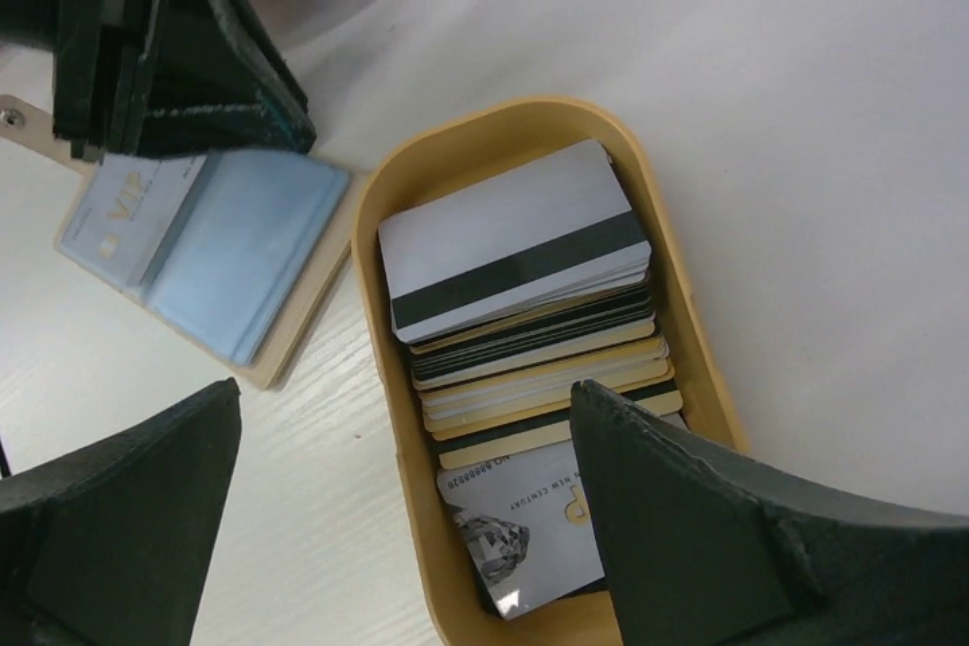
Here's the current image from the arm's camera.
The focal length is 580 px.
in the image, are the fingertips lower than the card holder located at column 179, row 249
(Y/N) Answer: Y
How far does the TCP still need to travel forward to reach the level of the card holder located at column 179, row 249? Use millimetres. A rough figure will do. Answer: About 117 mm
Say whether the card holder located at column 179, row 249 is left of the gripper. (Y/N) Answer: Y
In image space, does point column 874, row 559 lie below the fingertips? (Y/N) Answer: Y
